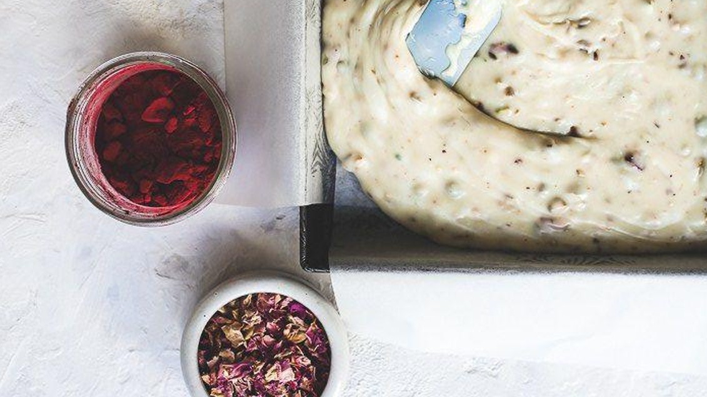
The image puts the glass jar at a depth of 566 millimetres.
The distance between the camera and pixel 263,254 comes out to 607 millimetres.
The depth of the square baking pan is 572 millimetres.
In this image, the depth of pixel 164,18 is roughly 603 millimetres.
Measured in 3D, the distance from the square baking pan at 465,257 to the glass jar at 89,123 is 186 millimetres.
